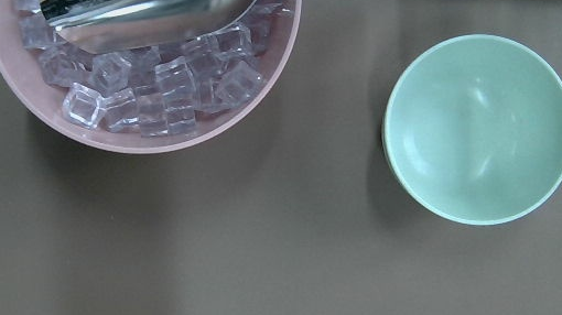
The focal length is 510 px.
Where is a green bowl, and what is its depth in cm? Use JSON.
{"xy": [479, 131], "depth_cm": 40.4}
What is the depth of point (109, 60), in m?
0.348
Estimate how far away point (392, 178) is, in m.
0.411
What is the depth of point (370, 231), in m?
0.409
